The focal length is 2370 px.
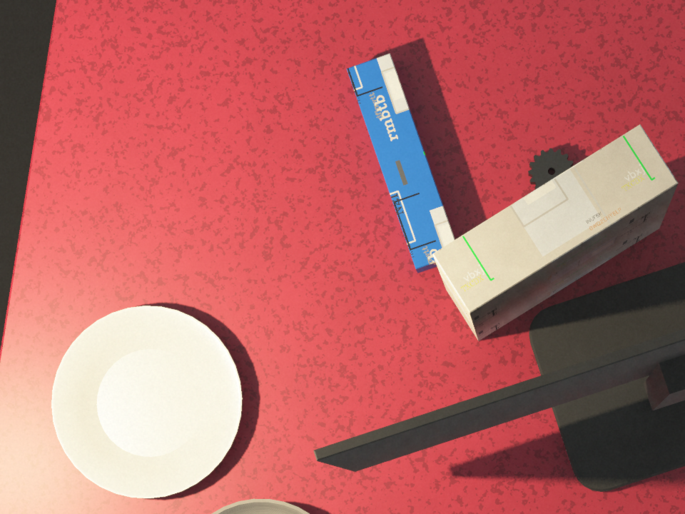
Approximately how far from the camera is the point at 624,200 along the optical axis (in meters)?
1.82

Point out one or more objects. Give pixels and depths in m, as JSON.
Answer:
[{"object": "plate", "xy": [146, 402], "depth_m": 2.118}]

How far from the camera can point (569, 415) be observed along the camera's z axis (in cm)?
208.1

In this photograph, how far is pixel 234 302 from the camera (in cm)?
212.6

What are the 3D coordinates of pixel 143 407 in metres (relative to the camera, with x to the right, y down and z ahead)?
(-0.179, 0.135, 2.118)

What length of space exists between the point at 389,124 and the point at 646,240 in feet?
0.82

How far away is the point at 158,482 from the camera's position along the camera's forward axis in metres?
2.10

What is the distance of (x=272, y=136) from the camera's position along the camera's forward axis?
214.0 cm

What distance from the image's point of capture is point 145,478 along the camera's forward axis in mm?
2100

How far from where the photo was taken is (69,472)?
212.1 cm

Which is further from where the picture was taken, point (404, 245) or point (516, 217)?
point (404, 245)

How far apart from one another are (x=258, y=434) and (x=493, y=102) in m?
0.36

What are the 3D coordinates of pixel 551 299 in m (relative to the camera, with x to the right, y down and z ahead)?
(0.186, 0.038, 2.103)

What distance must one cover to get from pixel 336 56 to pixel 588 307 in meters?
0.32

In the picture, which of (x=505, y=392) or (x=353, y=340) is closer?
(x=505, y=392)

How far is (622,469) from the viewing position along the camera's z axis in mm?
2072

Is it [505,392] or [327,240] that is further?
[327,240]

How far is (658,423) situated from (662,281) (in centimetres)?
12.5
